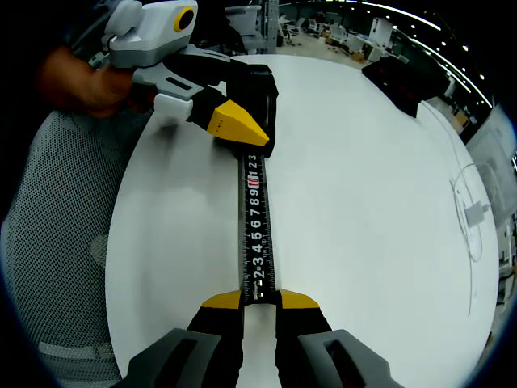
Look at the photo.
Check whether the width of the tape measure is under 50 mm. Yes
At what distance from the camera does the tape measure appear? ~105 mm
